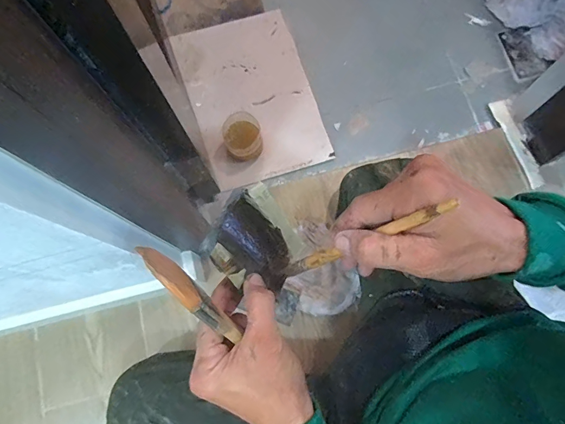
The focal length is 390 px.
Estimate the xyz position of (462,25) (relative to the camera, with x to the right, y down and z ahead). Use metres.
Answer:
(0.417, -0.434, 0.915)

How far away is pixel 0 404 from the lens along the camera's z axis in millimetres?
728

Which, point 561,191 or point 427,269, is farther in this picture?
point 561,191

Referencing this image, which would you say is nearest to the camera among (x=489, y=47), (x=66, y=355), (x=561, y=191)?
(x=66, y=355)

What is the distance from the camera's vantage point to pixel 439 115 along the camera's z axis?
868 mm

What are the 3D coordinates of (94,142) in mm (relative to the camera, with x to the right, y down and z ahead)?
(-296, -109, 619)

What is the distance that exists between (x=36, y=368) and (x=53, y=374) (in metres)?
0.036

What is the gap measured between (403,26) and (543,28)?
312 mm

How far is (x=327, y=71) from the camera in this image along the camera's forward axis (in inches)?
34.64

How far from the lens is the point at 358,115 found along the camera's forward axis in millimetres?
872

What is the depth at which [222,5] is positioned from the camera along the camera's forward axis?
94.6cm

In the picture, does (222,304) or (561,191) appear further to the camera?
(561,191)

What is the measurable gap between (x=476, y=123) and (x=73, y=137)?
0.788 meters

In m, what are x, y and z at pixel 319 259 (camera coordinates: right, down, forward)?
(0.029, 0.037, 0.306)

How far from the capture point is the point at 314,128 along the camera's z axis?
0.860 m

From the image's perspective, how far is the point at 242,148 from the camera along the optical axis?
2.597ft

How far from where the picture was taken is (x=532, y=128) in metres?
0.821

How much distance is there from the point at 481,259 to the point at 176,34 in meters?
0.899

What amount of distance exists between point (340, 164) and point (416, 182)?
0.602 m

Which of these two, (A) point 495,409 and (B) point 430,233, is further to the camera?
(A) point 495,409

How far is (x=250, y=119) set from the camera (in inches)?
30.98

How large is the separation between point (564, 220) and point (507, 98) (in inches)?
28.23

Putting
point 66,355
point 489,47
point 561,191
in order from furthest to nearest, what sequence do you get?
point 489,47 > point 561,191 > point 66,355
